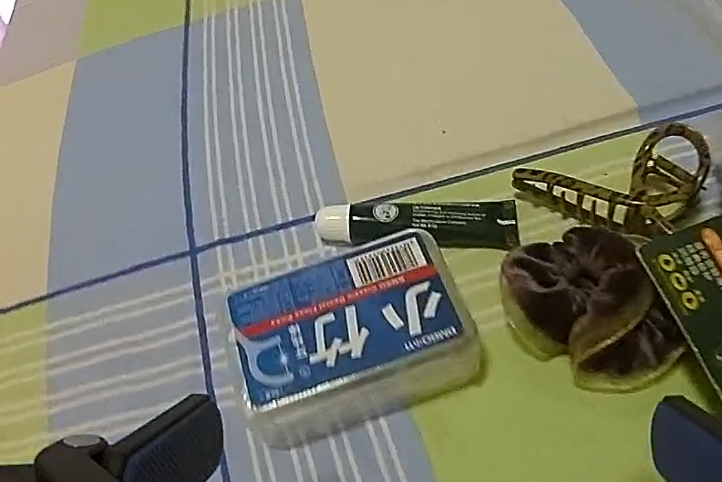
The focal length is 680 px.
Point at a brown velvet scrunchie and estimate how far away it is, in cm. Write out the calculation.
Position in the image: (579, 296)
Edges: (548, 243), (628, 390)
Size in the image = √((628 - 548)² + (390 - 243)²) = 167 px
Physical size ≈ 6.1 cm
Distance = focal length · physical size / size in the image = 680 · 6.1 / 167 = 24.8 cm
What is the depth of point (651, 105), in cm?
31.6
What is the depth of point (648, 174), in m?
0.27
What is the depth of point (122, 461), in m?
0.10
